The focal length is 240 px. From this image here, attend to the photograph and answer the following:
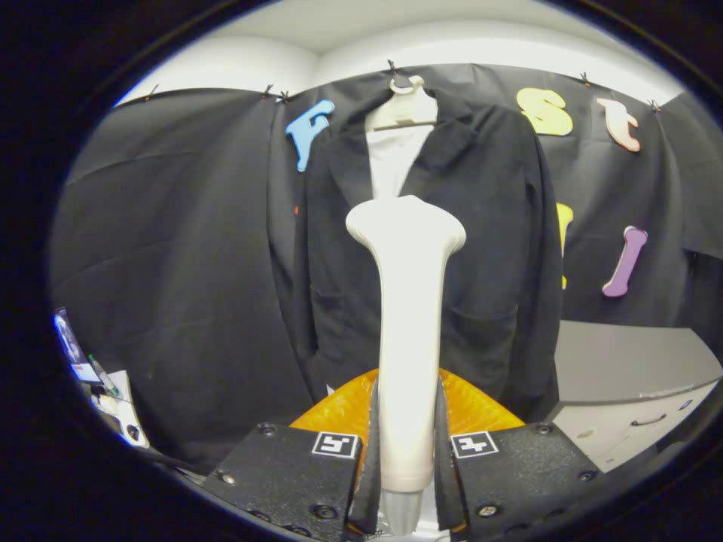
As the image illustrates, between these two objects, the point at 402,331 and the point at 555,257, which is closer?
the point at 402,331

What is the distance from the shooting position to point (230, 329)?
36.31 inches

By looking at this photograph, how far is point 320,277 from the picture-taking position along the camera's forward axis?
40.4 centimetres

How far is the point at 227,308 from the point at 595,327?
123.0 centimetres

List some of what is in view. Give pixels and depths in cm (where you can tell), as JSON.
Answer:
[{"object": "black suit jacket", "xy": [495, 226], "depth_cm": 28.1}, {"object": "white hanger", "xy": [404, 109]}, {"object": "tall cream plastic garment steamer", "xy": [407, 316], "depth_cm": 12.3}]

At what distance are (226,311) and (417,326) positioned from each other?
1.018 metres

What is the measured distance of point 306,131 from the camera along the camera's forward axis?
939 millimetres

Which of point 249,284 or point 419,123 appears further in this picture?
point 249,284

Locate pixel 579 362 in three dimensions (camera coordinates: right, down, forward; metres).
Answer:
(0.344, 0.176, 0.244)

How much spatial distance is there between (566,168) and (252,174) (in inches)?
48.60

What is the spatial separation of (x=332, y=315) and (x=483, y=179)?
0.332 metres

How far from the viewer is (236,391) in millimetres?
896

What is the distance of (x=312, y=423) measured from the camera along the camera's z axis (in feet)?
0.264

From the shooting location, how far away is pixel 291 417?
1.081 metres

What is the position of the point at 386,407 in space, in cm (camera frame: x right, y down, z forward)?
(0.8, 7.5, 9.8)

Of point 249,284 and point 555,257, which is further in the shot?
point 249,284

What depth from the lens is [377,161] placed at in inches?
13.58

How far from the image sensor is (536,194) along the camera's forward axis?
25.6cm
